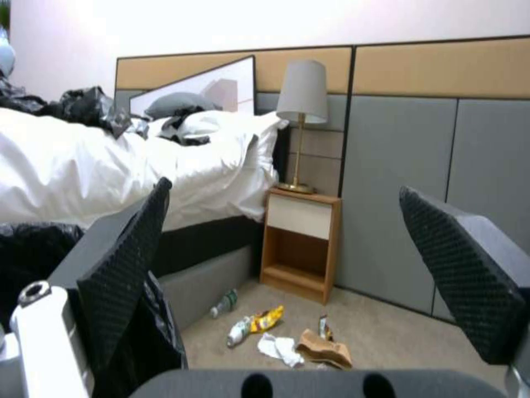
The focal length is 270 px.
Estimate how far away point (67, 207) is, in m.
0.578
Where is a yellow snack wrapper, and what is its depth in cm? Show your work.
Position in the image: (264, 321)
Edges: (250, 326), (282, 314)
Apparent size = √((282 - 250)² + (326 - 314)²) = 34 px
True size ≈ 14.6 cm
Distance = focal length × true size / apparent size = 270 × 14.6 / 34 = 115.9 cm
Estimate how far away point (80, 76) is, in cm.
271.0
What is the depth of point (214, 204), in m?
1.066
